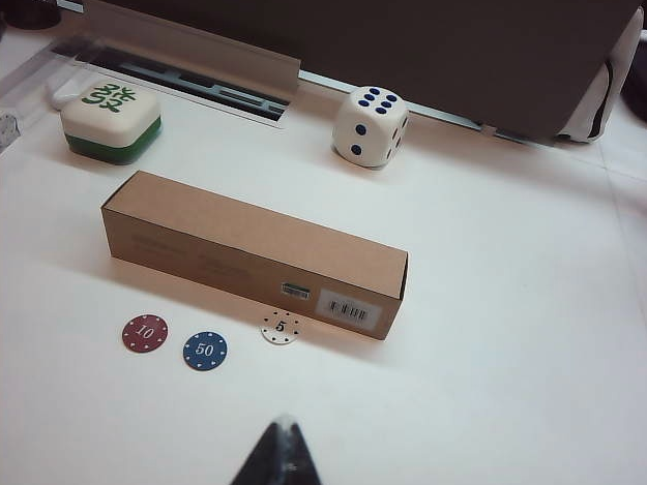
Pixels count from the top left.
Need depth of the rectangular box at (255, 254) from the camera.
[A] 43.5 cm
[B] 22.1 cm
A
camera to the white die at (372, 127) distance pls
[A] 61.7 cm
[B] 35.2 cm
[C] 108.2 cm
A
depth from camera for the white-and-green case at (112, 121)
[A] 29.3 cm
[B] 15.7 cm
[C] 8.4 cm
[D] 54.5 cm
D
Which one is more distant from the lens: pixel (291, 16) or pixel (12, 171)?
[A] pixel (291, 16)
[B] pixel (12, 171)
A
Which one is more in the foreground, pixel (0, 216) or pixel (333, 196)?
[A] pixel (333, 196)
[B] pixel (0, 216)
B
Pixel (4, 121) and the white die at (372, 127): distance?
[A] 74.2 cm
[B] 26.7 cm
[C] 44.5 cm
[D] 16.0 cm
C
